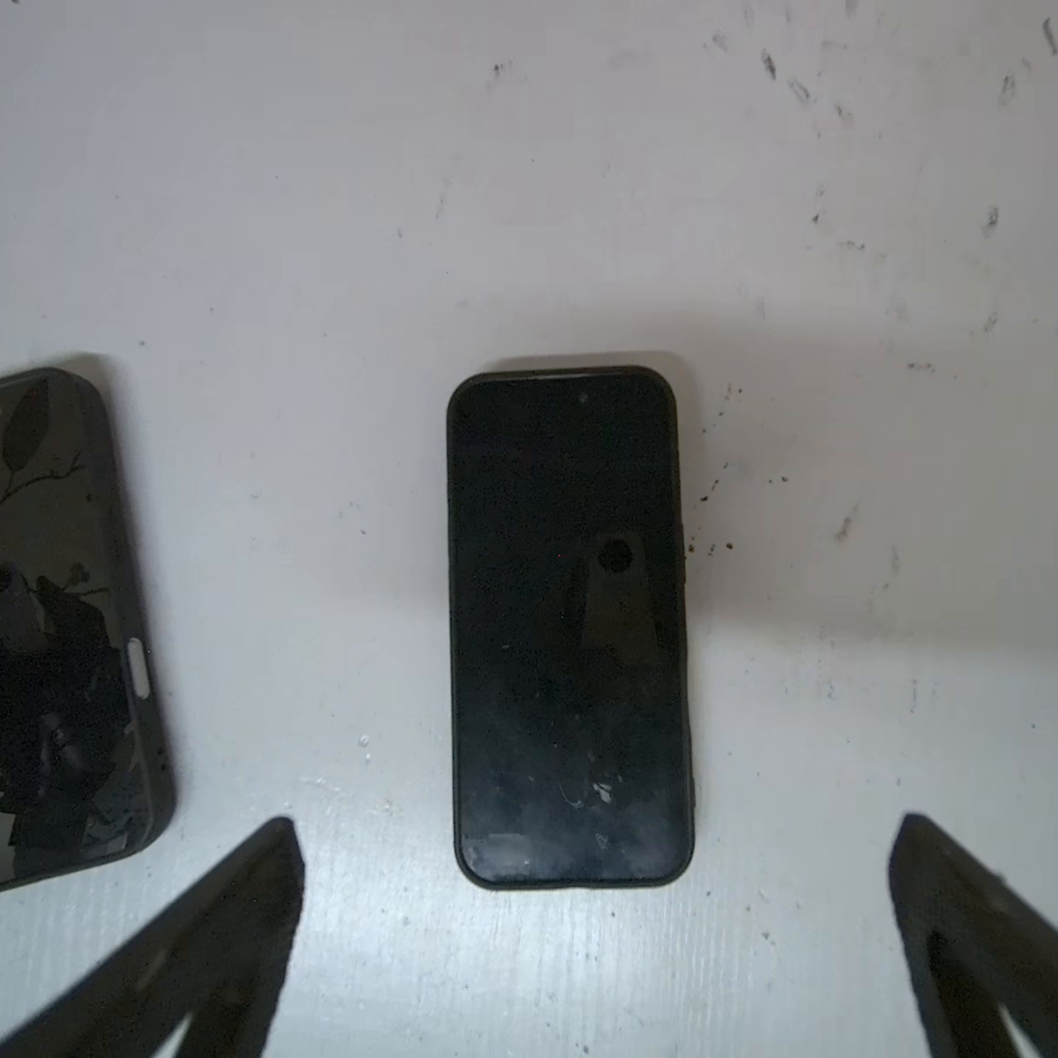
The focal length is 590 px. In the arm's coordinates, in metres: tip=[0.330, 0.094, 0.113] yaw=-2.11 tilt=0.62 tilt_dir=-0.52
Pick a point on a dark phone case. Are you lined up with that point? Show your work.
Dark phone case: pixel (94, 416)
Where the gripper would land if lowered straight down: (593, 735)
Error right in the picture ≈ -0.167 m
Error up in the picture ≈ 0.097 m
Picture right, in the arm's axes = (cos(yaw), sin(yaw)) = (cos(-2.11), sin(-2.11)) = (-0.513, -0.858)
Picture up, in the arm's axes = (-sin(yaw), cos(yaw)) = (0.858, -0.513)
Move = error right × picture right + error up × picture up = -0.167 × (-0.513, -0.858) + 0.097 × (0.858, -0.513) = (0.169, 0.094) m
New position = tip + move = (0.330, 0.094) + (0.169, 0.094) = (0.499, 0.188) m
Length of the move = √(0.169² + 0.094²) = 0.193 m
Lined up (within 0.02 m)? 0.193 ≥ 0.02, so no
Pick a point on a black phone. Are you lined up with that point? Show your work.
Black phone: pixel (18, 622)
Where the gripper would land if lowered straight down: (593, 735)
Error right in the picture ≈ -0.184 m
Error up in the picture ≈ 0.033 m
Picture right, in the arm's axes = (cos(yaw), sin(yaw)) = (cos(-2.11), sin(-2.11)) = (-0.513, -0.858)
Picture up, in the arm's axes = (-sin(yaw), cos(yaw)) = (0.858, -0.513)
Move = error right × picture right + error up × picture up = -0.184 × (-0.513, -0.858) + 0.033 × (0.858, -0.513) = (0.123, 0.141) m
New position = tip + move = (0.330, 0.094) + (0.123, 0.141) = (0.453, 0.235) m
Length of the move = √(0.123² + 0.141²) = 0.187 m
Lined up (within 0.02 m)? 0.187 ≥ 0.02, so no
